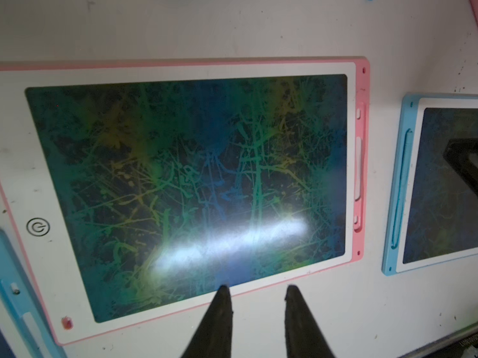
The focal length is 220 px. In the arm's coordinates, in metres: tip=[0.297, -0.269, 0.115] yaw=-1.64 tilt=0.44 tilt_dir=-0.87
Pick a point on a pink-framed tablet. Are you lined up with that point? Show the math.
Pink-framed tablet: pixel (180, 177)
Spot straight below the gripper: (223, 218)
Gap right in the picture ≈ -0.033 m
Gap up in the picture ≈ 0.036 m
Picture right, in the arm's axes = (cos(yaw), sin(yaw)) = (cos(-1.64), sin(-1.64)) = (-0.069, -0.998)
Picture up, in the arm's axes = (-sin(yaw), cos(yaw)) = (0.998, -0.069)
Move = gap right * picture right + gap up * picture up = -0.033 * (-0.069, -0.998) + 0.036 * (0.998, -0.069) = (0.038, 0.030) m
Target = tip + move = (0.297, -0.269) + (0.038, 0.030) = (0.335, -0.239) m
Distance to move = sqrt(0.038^2 + 0.030^2) = 0.048 m
Lined up (within 0.02 m)? 0.048 >= 0.02, so no
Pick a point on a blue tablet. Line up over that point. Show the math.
Blue tablet: pixel (441, 227)
Spot straight below the gripper: (223, 218)
Gap right in the picture ≈ 0.263 m
Gap up in the picture ≈ -0.040 m
Picture right, in the arm's axes = (cos(yaw), sin(yaw)) = (cos(-1.64), sin(-1.64)) = (-0.069, -0.998)
Picture up, in the arm's axes = (-sin(yaw), cos(yaw)) = (0.998, -0.069)
Move = gap right * picture right + gap up * picture up = 0.263 * (-0.069, -0.998) + (-0.040) * (0.998, -0.069) = (-0.058, -0.260) m
Target = tip + move = (0.297, -0.269) + (-0.058, -0.260) = (0.239, -0.529) m
Distance to move = sqrt((-0.058)^2 + (-0.260)^2) = 0.266 m
Already lined up (within 0.02 m)? 0.266 >= 0.02, so no
